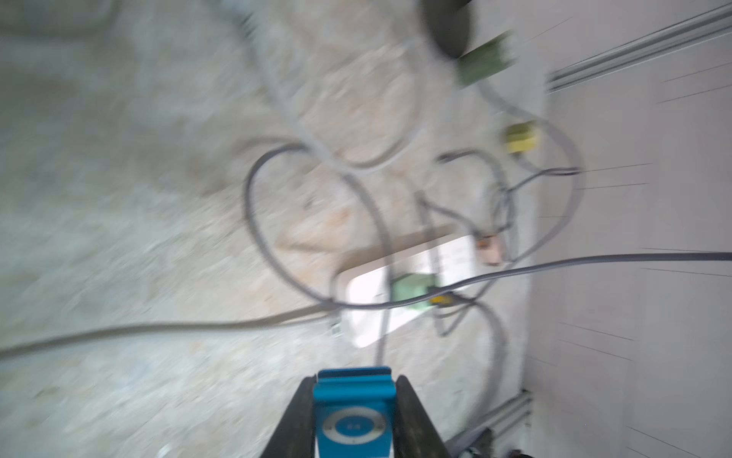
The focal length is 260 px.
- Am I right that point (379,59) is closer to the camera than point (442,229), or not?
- Yes.
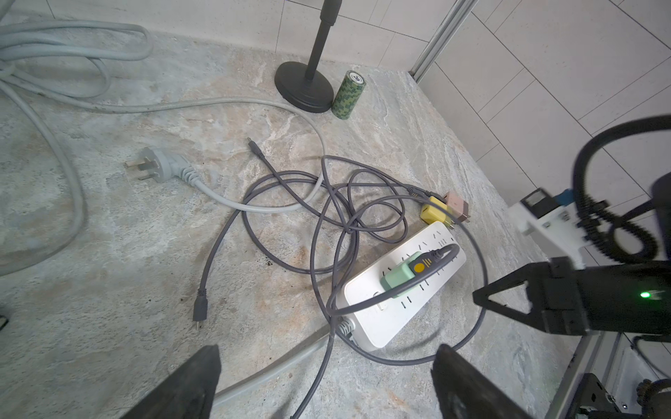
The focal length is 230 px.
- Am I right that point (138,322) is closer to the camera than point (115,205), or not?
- Yes.
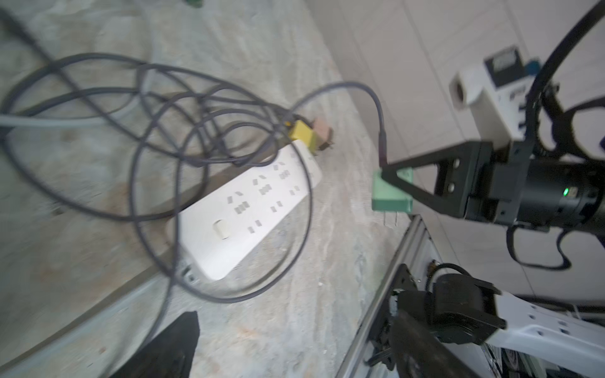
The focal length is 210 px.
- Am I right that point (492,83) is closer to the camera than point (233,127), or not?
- Yes.
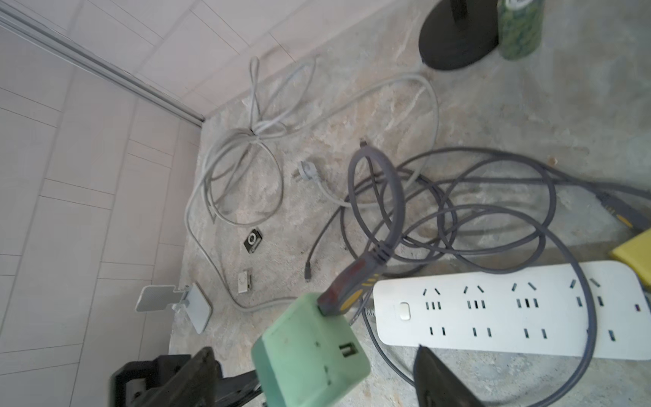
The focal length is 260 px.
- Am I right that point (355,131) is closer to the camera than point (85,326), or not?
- Yes.
